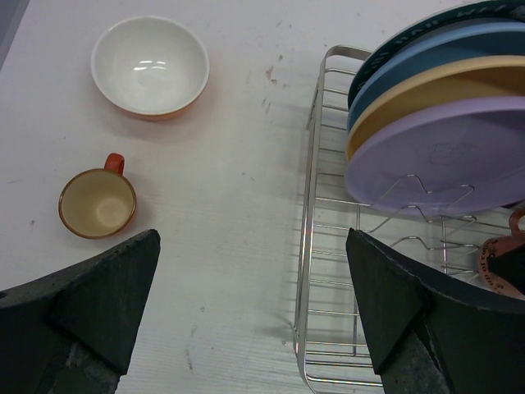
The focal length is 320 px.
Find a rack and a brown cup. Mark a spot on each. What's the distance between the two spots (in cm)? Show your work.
Rack: pixel (334, 364), depth ≈ 34.0 cm
Brown cup: pixel (97, 203), depth ≈ 32.1 cm
Difference in the image plane ≈ 29.9 cm
Depth difference = 34.0 − 32.1 = 1.9 cm
Straight-line distance = √(difference in the image plane² + depth difference²) = √(29.9² + 1.9²) = 30.0 cm
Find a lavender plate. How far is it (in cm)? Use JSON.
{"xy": [449, 159], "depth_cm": 30.1}
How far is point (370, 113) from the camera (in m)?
0.270
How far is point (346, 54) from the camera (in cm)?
31.4
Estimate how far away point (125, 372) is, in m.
0.114
